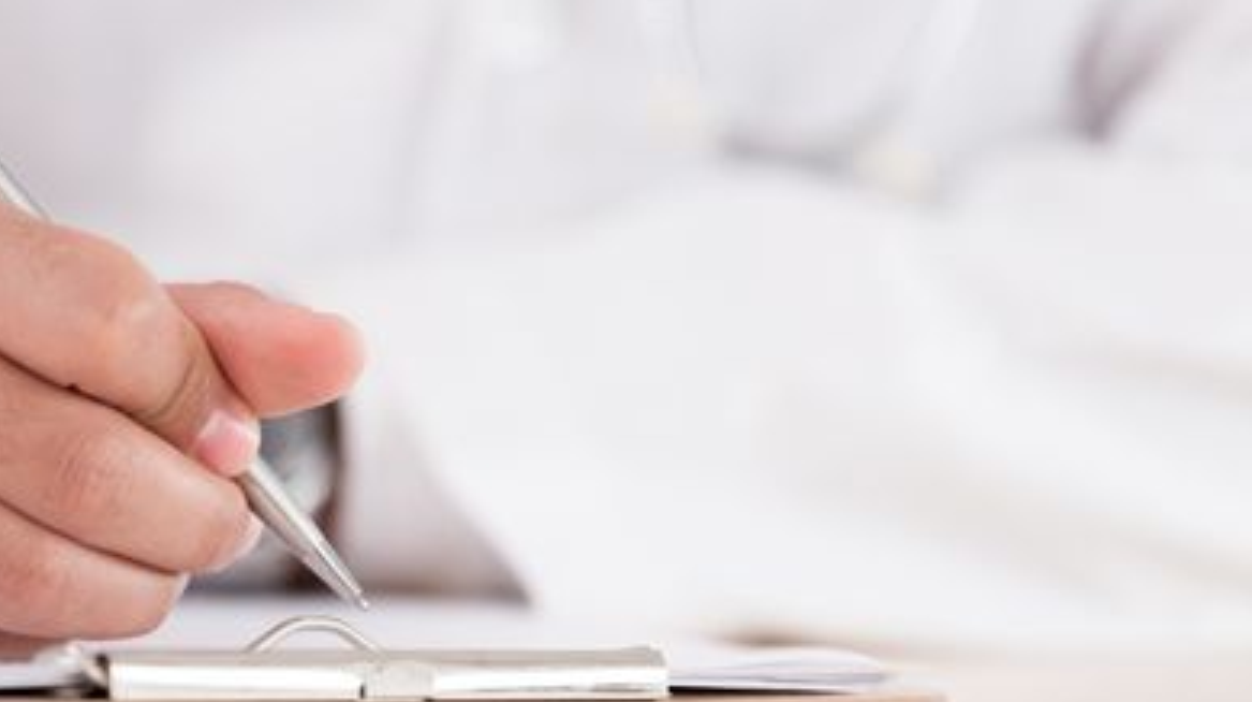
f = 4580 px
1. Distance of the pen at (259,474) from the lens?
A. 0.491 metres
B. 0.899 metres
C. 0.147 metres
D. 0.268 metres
B. 0.899 metres
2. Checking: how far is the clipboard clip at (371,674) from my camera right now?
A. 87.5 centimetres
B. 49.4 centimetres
A. 87.5 centimetres
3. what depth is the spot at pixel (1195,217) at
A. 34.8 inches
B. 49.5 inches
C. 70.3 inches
B. 49.5 inches
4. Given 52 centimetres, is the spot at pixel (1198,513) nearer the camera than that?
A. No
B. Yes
A. No
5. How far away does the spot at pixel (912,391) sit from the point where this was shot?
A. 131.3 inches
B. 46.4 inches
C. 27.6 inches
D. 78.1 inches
B. 46.4 inches
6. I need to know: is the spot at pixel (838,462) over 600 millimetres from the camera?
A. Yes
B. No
A. Yes
